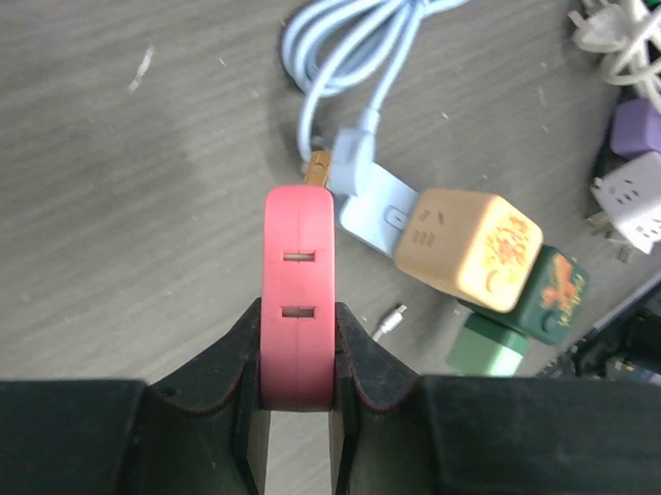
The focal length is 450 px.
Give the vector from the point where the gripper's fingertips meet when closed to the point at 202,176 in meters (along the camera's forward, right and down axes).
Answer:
(0.094, -0.059, -0.058)

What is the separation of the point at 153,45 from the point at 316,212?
16.8 centimetres

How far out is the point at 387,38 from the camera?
9.93 inches

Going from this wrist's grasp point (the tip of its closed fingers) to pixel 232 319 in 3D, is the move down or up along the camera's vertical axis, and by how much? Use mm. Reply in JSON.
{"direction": "down", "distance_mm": 26}

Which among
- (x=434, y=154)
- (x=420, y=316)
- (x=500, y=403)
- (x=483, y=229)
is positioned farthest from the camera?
(x=420, y=316)

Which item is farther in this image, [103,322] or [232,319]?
[232,319]

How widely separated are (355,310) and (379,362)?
0.23 metres

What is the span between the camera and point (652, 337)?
49.6 cm

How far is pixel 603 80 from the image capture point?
0.41 metres

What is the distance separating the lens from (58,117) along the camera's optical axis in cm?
20.1

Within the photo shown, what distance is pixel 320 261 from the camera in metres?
0.10

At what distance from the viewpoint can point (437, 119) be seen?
32.0cm

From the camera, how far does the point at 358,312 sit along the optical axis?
324 mm

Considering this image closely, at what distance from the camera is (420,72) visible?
0.994ft

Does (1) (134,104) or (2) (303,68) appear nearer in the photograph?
(1) (134,104)

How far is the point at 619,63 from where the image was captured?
0.35 metres

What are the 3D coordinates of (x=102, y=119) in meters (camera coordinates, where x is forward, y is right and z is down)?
(0.211, -0.111, -0.063)

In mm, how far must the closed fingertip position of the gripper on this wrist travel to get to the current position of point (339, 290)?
163

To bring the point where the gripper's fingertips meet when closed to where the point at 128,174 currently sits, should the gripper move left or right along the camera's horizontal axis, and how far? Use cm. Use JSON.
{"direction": "left", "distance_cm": 9.2}

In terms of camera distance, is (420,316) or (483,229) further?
(420,316)

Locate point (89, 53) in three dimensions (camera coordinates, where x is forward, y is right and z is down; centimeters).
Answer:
(20.2, -11.3, -9.1)

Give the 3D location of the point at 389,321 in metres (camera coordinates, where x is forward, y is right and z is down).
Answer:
(0.335, 0.044, 0.055)

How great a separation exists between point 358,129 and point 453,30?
13.1 centimetres

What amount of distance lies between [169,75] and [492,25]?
234mm

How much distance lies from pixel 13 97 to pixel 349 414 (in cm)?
20.7

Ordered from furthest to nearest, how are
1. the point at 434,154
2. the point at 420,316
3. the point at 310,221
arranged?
the point at 420,316
the point at 434,154
the point at 310,221

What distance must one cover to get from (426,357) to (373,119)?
0.21m
